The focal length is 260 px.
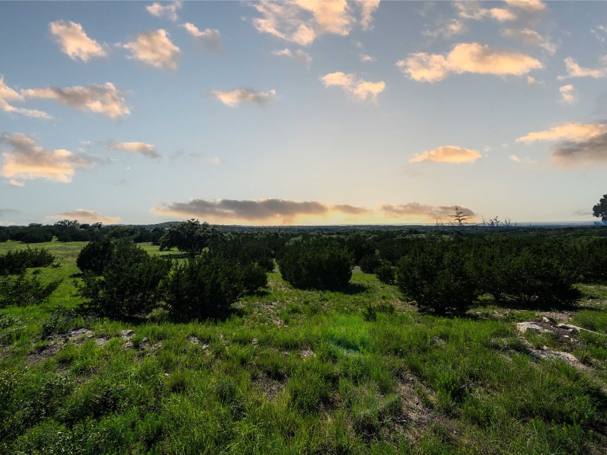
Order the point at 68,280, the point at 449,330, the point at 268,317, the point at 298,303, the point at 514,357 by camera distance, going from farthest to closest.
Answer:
1. the point at 68,280
2. the point at 298,303
3. the point at 268,317
4. the point at 449,330
5. the point at 514,357

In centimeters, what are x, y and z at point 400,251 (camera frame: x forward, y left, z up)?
(4317, -1598, -414)

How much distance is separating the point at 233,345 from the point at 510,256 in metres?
21.7

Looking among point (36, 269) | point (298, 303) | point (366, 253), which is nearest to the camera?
point (298, 303)

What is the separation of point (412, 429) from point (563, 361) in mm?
4311

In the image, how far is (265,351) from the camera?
6717 mm

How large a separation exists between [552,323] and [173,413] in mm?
11325

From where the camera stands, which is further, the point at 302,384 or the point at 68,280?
the point at 68,280

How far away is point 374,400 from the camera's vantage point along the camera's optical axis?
4745 mm

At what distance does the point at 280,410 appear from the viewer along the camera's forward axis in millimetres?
4426

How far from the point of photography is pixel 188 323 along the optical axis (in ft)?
35.5

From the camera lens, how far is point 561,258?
92.6 ft

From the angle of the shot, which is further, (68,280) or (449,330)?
(68,280)

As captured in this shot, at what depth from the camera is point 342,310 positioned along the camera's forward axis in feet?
49.3

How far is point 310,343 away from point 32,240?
267 feet

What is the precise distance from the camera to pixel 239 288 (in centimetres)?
1595

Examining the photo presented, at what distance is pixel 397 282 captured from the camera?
17.7 metres

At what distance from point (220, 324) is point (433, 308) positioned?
38.7 feet

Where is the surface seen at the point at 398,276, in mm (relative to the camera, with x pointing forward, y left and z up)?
(17337, -6265, -3321)

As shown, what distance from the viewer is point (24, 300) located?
45.8 feet

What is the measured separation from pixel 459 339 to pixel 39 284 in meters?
23.7

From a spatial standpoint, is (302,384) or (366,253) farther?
(366,253)

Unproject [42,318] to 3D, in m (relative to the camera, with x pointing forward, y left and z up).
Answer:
(10.13, 10.52, -3.70)
